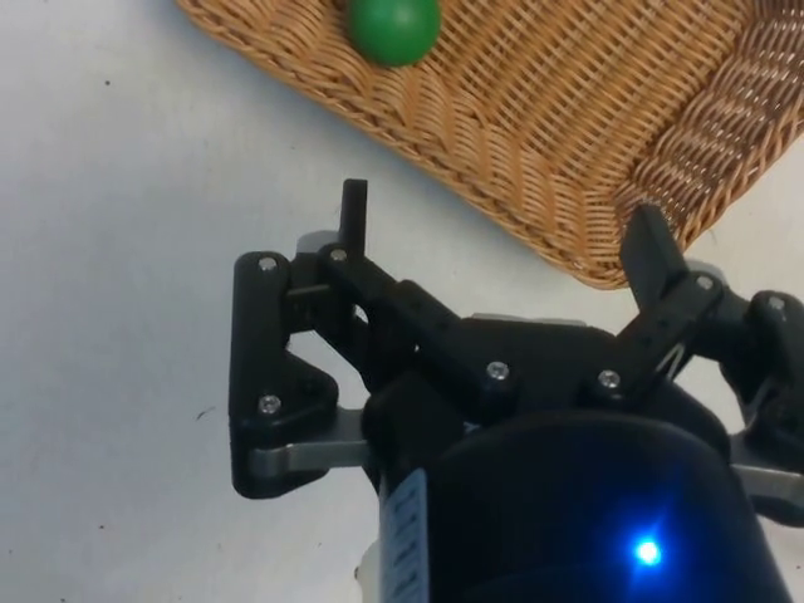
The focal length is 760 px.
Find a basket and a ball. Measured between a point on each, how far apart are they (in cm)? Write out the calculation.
Basket: pixel (565, 113), depth ≈ 41.4 cm
Ball: pixel (393, 25), depth ≈ 34.9 cm
Offset across the image ≈ 9.5 cm
Depth offset = 41.4 - 34.9 = 6.5 cm
Total distance = √(offset across the image² + depth offset²) = √(9.5² + 6.5²) = 11.5 cm
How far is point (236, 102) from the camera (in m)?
0.41
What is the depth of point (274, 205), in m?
0.44
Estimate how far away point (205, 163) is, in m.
0.42
